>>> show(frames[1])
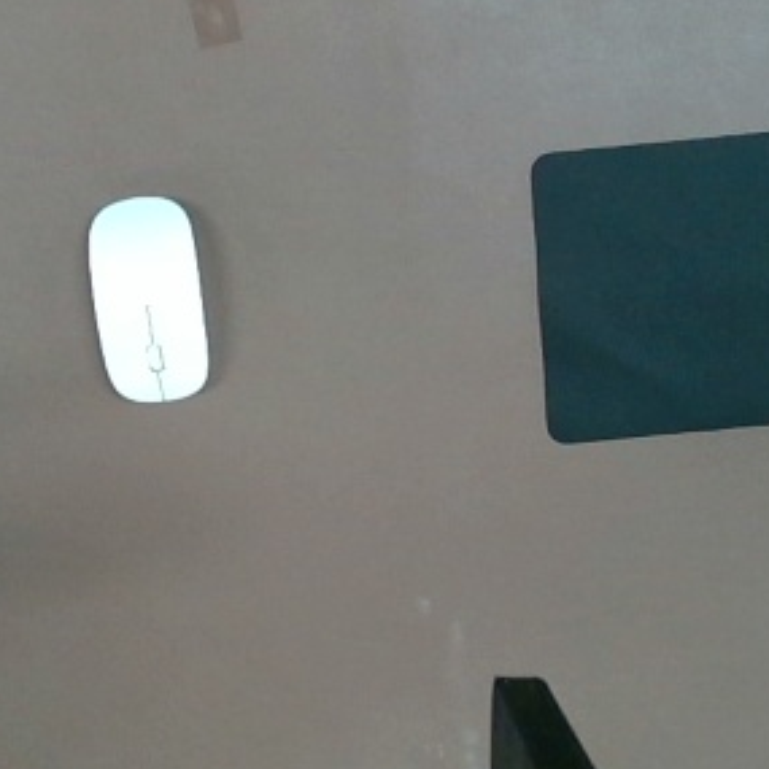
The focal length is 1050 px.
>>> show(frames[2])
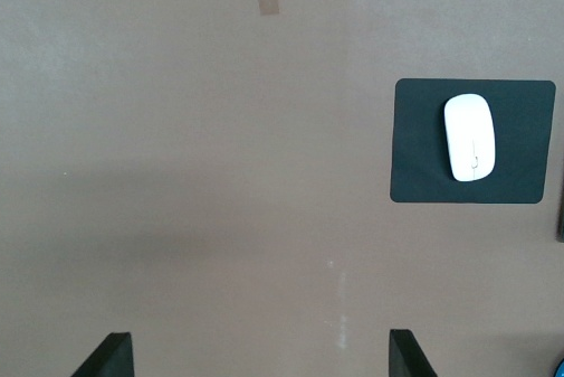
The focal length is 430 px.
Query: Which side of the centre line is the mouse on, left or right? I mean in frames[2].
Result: Right
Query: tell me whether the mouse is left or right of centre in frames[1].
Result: Left
